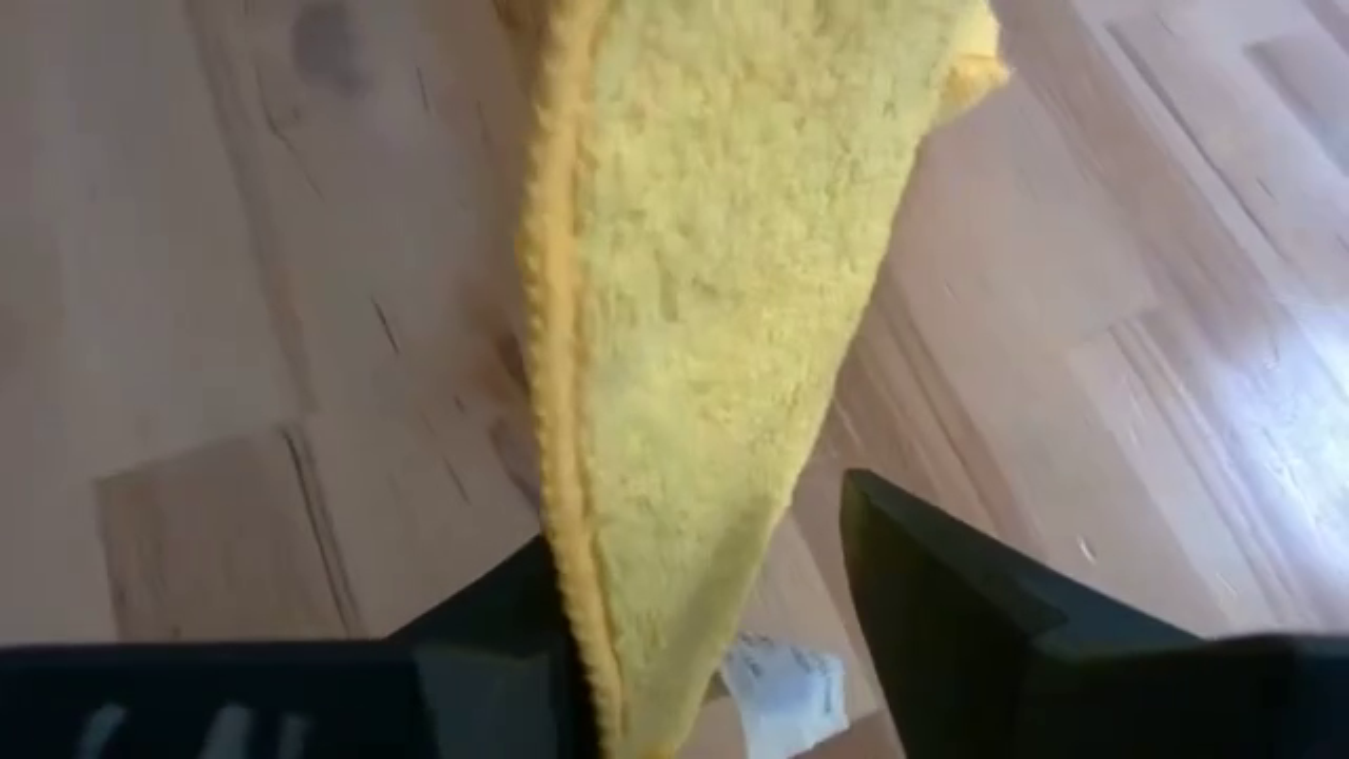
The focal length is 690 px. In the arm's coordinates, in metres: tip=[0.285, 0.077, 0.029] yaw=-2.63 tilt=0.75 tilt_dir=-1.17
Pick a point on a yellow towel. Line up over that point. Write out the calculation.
Yellow towel: pixel (738, 112)
Spot straight below the gripper: (707, 541)
Error right in the picture ≈ -0.010 m (as if seen from straight overhead; perspective puts the point's pixel right of the landing spot)
Error up in the picture ≈ 0.027 m
Picture right, in the arm's axes = (cos(yaw), sin(yaw)) = (cos(-2.63), sin(-2.63)) = (-0.872, -0.490)
Picture up, in the arm's axes = (-sin(yaw), cos(yaw)) = (0.490, -0.872)
Move = error right × picture right + error up × picture up = -0.010 × (-0.872, -0.490) + 0.027 × (0.490, -0.872) = (0.022, -0.019) m
New position = tip + move = (0.285, 0.077) + (0.022, -0.019) = (0.307, 0.058) m
Distance to move = √(0.022² + (-0.019)²) = 0.029 m
Lined up already (within 0.02 m)? 0.029 ≥ 0.02, so no
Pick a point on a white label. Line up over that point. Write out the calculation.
White label: pixel (785, 677)
Spot straight below the gripper: (707, 541)
Error right in the picture ≈ 0.017 m
Error up in the picture ≈ -0.028 m
Picture right, in the arm's axes = (cos(yaw), sin(yaw)) = (cos(-2.63), sin(-2.63)) = (-0.872, -0.490)
Picture up, in the arm's axes = (-sin(yaw), cos(yaw)) = (0.490, -0.872)
Move = error right × picture right + error up × picture up = 0.017 × (-0.872, -0.490) + (-0.028) × (0.490, -0.872) = (-0.029, 0.016) m
New position = tip + move = (0.285, 0.077) + (-0.029, 0.016) = (0.256, 0.093) m
Distance to move = √((-0.029)² + 0.016²) = 0.033 m
Lined up already (within 0.02 m)? 0.033 ≥ 0.02, so no
